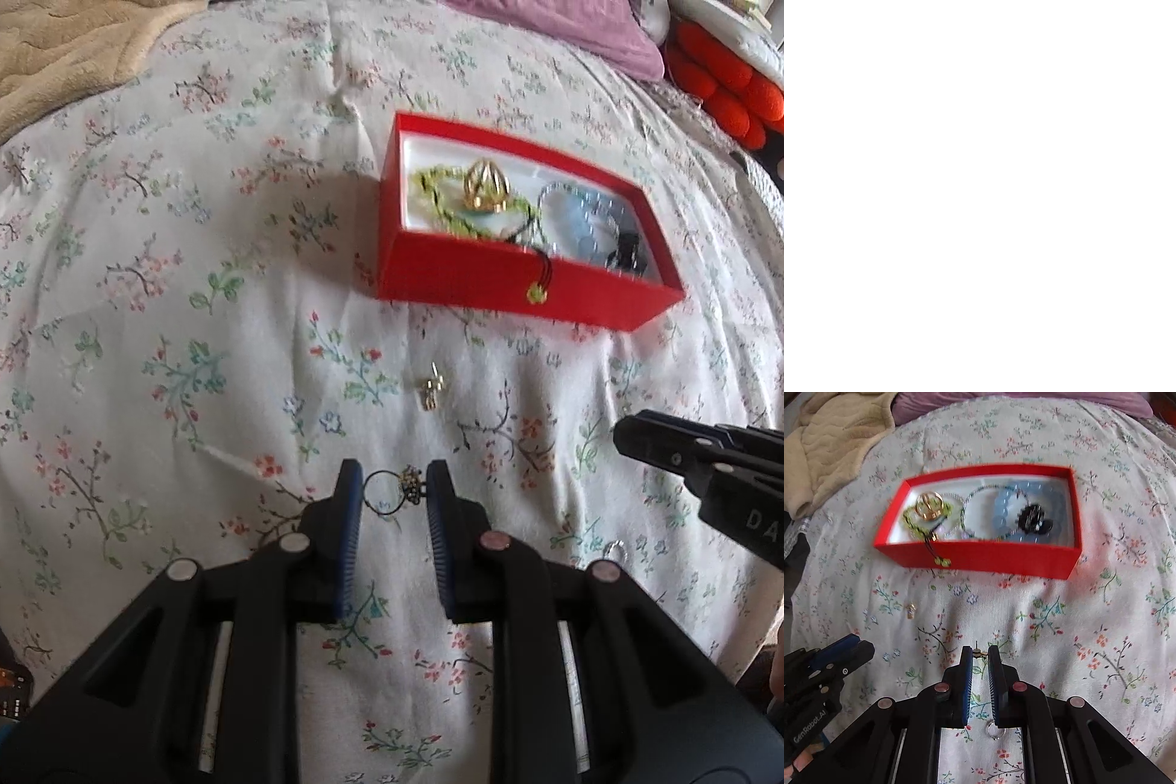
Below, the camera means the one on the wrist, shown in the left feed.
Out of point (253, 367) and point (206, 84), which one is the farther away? point (206, 84)
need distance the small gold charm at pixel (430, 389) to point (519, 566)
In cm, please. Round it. 12 centimetres
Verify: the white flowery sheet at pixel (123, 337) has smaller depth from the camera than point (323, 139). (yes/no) yes
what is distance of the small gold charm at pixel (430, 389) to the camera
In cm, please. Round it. 18 centimetres
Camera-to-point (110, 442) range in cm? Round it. 14 centimetres
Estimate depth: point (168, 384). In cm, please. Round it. 15 centimetres
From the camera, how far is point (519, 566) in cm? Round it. 7 centimetres
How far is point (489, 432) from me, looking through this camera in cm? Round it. 18 centimetres
